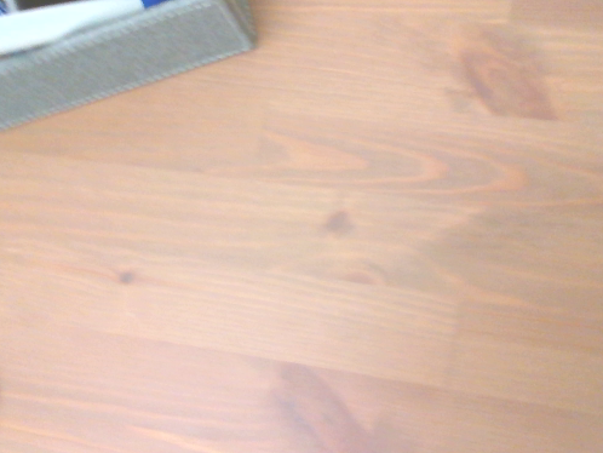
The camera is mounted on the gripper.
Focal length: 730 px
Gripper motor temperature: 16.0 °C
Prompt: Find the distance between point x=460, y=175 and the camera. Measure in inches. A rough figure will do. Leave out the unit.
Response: 14

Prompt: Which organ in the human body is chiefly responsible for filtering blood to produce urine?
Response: The kidney is chiefly responsible for filtering blood to produce urine.

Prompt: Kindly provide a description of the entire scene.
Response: The scene is a slightly blurred view of a light brown wooden surface with wavy grain and several darker knots. In the upper left corner, part of a grey container with stitched edges is visible, with a white and blue object inside it. The rest of the surface is largely empty.

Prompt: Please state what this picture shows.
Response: The picture shows a wooden surface with visible grain and knots, with part of a grey container holding a white and blue object in the upper left corner.

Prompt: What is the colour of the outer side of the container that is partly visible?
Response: The outer side of the container is grey.

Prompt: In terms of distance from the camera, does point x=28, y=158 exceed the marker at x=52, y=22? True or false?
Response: true

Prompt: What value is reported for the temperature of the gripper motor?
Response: The reported gripper motor temperature is 16.0 °C.

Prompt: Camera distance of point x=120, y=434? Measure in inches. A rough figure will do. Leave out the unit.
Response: 15

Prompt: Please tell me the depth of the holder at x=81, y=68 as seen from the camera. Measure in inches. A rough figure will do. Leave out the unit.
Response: 13

